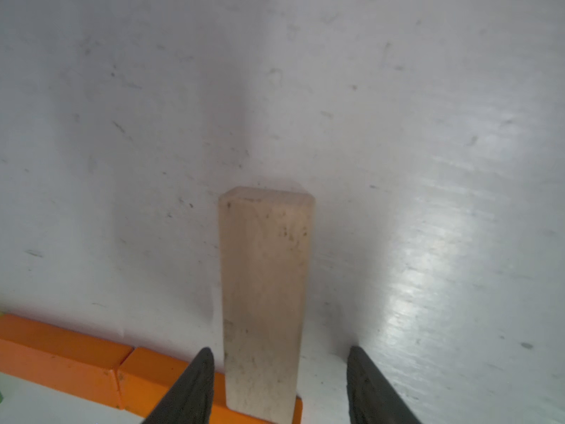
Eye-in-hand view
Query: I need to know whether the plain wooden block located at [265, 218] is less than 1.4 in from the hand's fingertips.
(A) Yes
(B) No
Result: (B) No
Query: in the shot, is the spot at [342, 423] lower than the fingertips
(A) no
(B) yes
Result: (B) yes
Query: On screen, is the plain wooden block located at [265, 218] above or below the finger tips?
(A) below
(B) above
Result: (B) above
